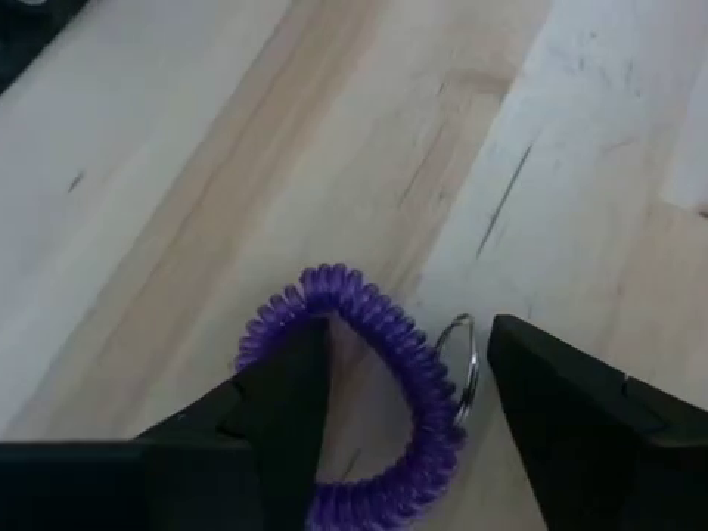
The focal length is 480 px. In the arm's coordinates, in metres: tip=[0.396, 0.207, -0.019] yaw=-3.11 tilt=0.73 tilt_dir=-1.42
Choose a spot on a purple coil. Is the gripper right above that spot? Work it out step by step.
Purple coil: at (350, 387)
Spot straight below the gripper: (424, 346)
Offset right in the picture ≈ -0.014 m
Offset up in the picture ≈ -0.012 m
Picture right, in the arm's axes = (cos(yaw), sin(yaw)) = (cos(-3.11), sin(-3.11)) = (-1.000, -0.032)
Picture up, in the arm's axes = (-sin(yaw), cos(yaw)) = (0.032, -1.000)
Move = offset right · picture right + offset up · picture up = -0.014 · (-1.000, -0.032) + (-0.012) · (0.032, -1.000) = (0.014, 0.012) m
New position = tip + move = (0.396, 0.207) + (0.014, 0.012) = (0.410, 0.219) m
Length of the move = √(0.014² + 0.012²) = 0.018 m
Lined up (within 0.02 m)? 0.018 < 0.02, so yes
